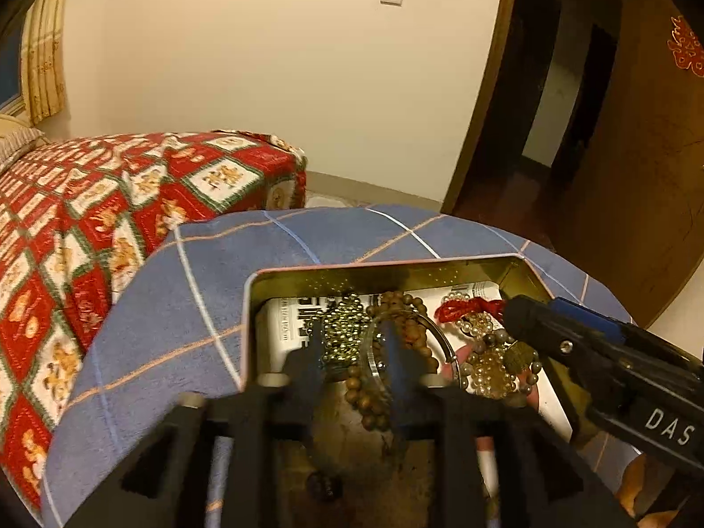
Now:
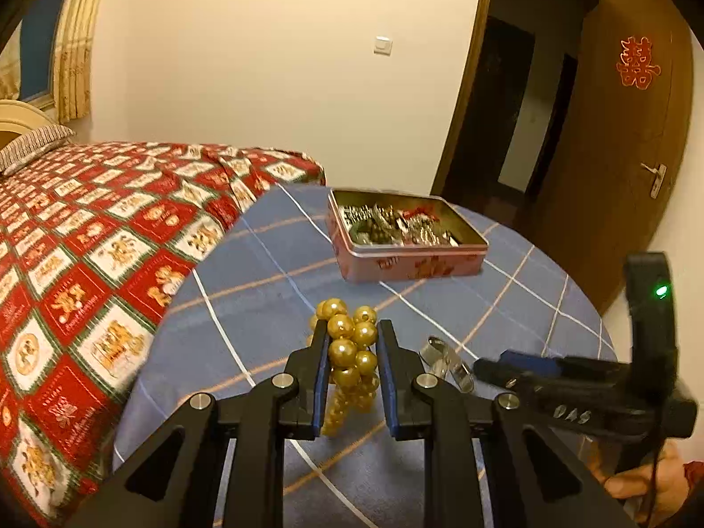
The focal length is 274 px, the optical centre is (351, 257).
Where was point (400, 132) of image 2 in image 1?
[417, 100]
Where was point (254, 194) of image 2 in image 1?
[146, 249]
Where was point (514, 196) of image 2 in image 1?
[538, 173]
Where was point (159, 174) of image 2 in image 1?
[55, 211]
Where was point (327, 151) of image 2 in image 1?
[323, 125]
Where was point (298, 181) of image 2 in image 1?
[238, 200]
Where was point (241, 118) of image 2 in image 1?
[224, 90]
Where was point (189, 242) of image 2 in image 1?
[45, 381]
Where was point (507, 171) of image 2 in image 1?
[532, 145]
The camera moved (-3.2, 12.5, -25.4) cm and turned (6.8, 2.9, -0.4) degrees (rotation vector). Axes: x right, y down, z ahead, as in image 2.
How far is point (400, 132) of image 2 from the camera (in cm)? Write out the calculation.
In image 1: (417, 100)
Lens distortion: too large to triangulate
Estimated depth: about 136.9 cm
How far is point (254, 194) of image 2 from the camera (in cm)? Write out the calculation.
In image 1: (146, 249)
Lens distortion: too large to triangulate
Estimated depth: about 45.0 cm
